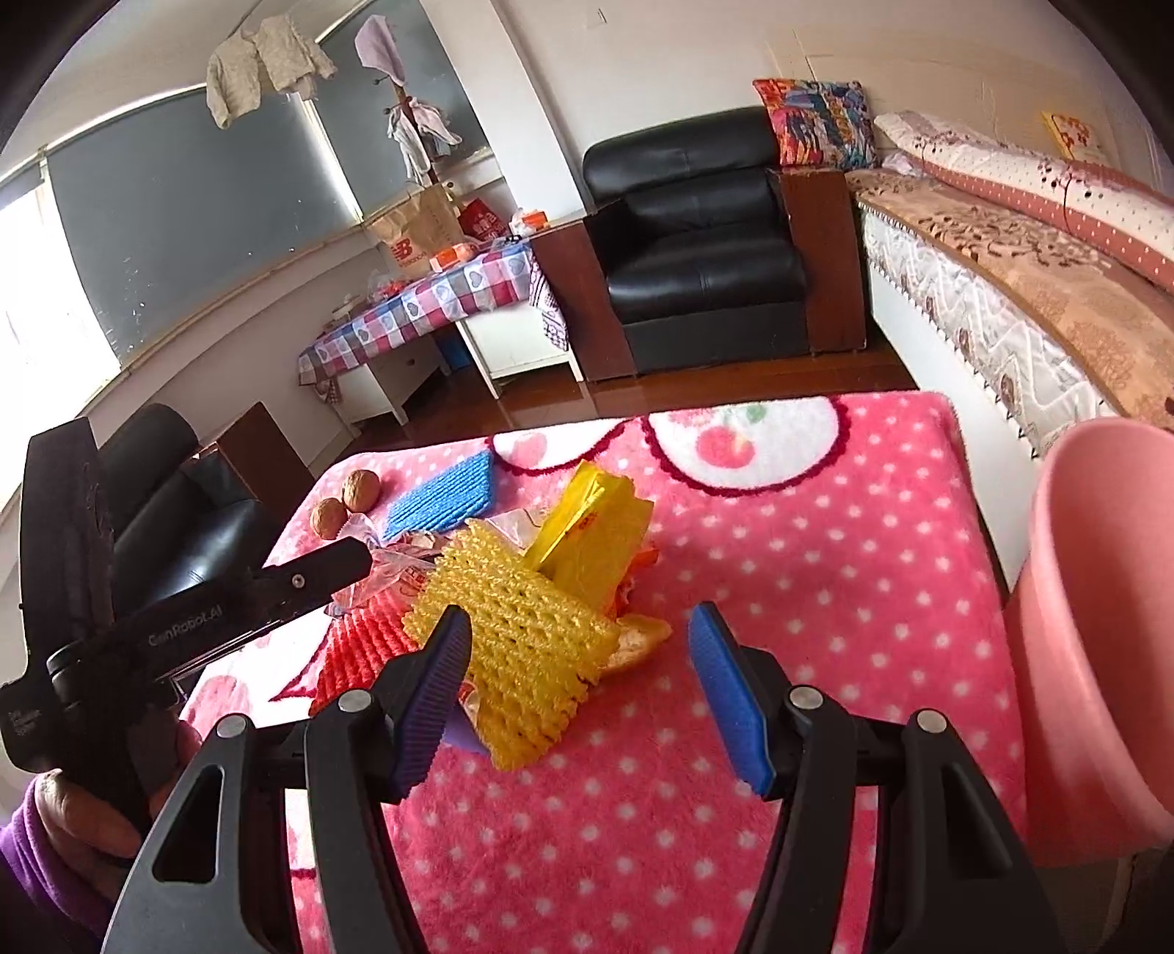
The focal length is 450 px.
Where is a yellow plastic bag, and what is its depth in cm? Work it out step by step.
Position in the image: (594, 529)
Opposite edges: (550, 510), (634, 557)
Size in pixels = sqrt((634 - 550)^2 + (557 - 510)^2) = 96 px
Real size ≈ 3.5 cm
Depth = focal length * real size / size in pixels = 450 * 3.5 / 96 = 16.4 cm
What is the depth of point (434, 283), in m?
1.34
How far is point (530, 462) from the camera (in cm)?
29.8
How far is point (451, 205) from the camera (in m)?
1.56
